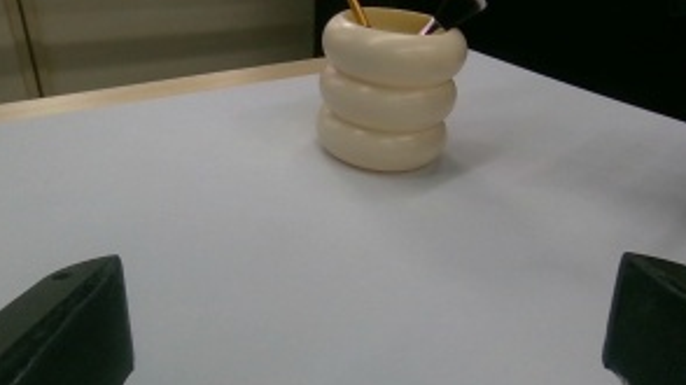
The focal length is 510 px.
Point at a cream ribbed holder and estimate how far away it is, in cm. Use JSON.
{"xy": [388, 75], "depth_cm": 33.1}
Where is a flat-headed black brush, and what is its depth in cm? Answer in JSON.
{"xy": [463, 3], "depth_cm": 34.3}
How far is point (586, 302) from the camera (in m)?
0.27
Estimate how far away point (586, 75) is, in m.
1.01
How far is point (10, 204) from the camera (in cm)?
30.4
